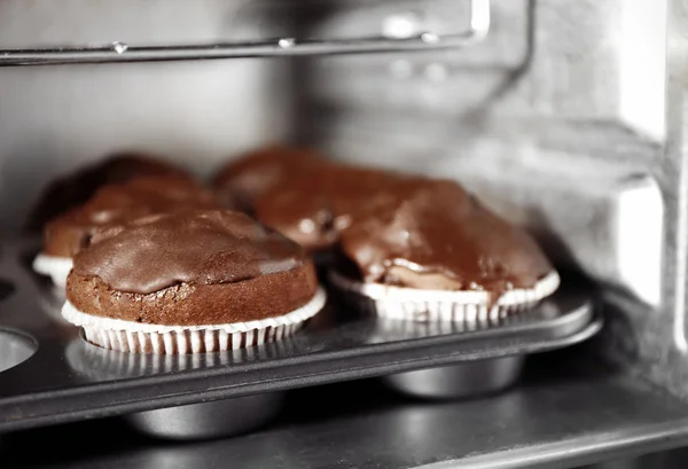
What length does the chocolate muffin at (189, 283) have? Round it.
7 centimeters.
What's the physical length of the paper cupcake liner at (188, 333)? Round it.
7 centimeters.
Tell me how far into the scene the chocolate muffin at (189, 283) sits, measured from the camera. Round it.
36 centimeters.
